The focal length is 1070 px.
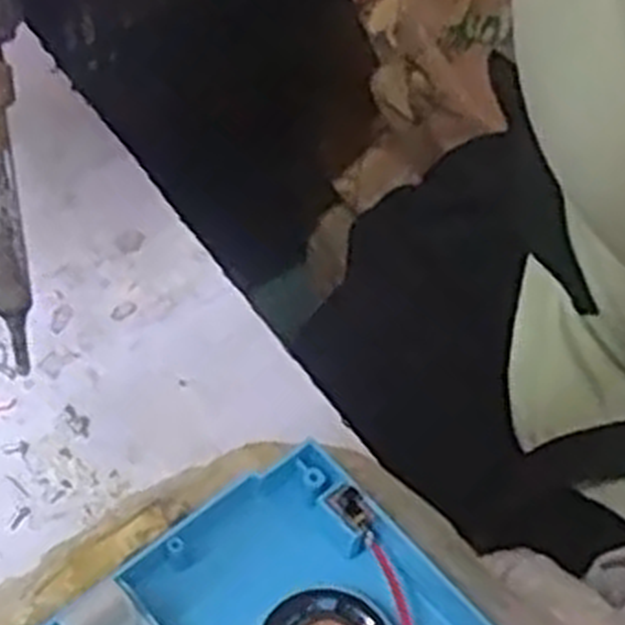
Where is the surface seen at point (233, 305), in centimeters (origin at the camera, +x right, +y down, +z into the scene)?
(-2.3, -0.2, 31.5)

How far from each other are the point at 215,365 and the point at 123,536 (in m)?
0.08

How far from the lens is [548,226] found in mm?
378

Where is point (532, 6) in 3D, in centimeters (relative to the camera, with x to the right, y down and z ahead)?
(5.0, -7.1, 27.5)

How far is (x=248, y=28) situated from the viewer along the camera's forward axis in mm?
1043

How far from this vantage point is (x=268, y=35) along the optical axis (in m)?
1.06

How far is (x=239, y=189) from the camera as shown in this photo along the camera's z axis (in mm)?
1090

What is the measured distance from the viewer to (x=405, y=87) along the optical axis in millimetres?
830

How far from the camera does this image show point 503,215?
39.9cm

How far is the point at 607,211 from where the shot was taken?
253mm

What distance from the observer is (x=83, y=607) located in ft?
0.71

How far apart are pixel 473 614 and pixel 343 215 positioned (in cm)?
88.5

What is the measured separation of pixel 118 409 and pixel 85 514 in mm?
32

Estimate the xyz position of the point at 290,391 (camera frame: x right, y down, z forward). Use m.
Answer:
(-0.006, 0.022, 0.300)

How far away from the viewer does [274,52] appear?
1.06 meters

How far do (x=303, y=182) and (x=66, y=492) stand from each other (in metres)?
0.85

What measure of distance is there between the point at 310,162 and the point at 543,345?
77.1 centimetres
